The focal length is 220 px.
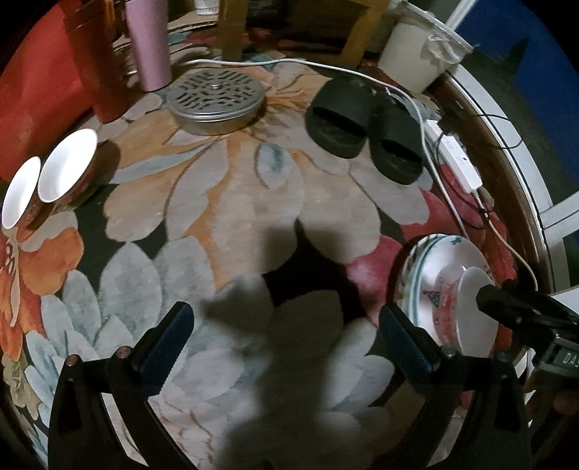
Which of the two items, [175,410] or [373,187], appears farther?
[373,187]

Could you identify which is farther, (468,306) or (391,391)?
(391,391)

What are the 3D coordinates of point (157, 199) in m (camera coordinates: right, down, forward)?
(-0.148, -0.048, 0.218)

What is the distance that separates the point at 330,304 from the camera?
225 mm

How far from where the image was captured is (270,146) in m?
0.27

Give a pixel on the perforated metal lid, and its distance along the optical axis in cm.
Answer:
(217, 98), 23.8 cm

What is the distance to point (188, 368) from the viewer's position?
174 mm

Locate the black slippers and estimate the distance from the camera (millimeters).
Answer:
[366, 127], 272 millimeters

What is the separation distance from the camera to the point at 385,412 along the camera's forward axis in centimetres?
19.3

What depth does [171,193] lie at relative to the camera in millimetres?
224

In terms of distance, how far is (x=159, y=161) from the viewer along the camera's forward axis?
0.23 metres

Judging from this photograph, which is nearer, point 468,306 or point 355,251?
point 468,306

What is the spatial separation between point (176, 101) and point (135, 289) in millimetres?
237

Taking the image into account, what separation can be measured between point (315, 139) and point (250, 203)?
13.4 centimetres

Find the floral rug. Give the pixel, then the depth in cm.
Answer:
(224, 203), 23.5 cm

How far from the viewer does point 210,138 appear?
0.26 meters

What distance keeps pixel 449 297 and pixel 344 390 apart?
0.15 metres

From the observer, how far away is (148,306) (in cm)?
18.4

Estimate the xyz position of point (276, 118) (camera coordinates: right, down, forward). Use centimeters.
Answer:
(-1.7, -18.0, 29.2)

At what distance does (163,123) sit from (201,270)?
0.23m
